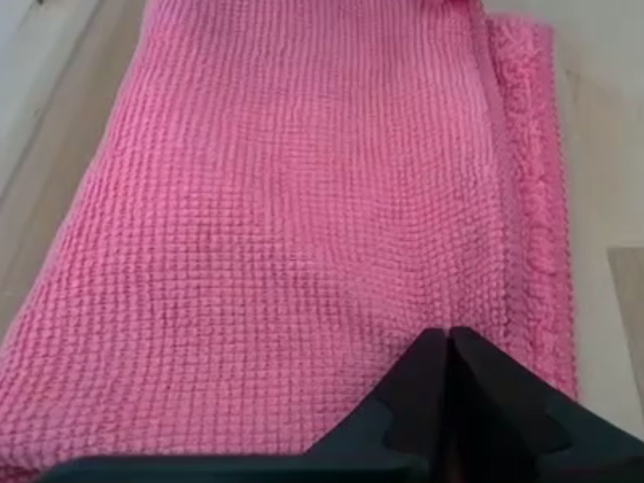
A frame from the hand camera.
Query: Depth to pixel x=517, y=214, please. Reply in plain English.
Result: It's roughly 12.0 cm from the lens.
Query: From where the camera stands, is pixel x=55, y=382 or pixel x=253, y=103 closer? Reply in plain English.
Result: The nearer one is pixel x=55, y=382.
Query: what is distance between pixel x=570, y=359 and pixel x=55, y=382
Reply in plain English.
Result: roughly 9.9 cm
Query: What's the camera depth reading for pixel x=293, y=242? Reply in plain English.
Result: Roughly 11.3 cm.
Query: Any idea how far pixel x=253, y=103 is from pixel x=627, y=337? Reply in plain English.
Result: Roughly 10.4 cm in a straight line.
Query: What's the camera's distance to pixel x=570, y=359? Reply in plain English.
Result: 10.3 cm.
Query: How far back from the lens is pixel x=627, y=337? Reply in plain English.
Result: I'd estimate 10.7 cm.
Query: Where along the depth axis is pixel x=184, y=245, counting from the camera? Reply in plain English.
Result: Somewhere near 11.0 cm.
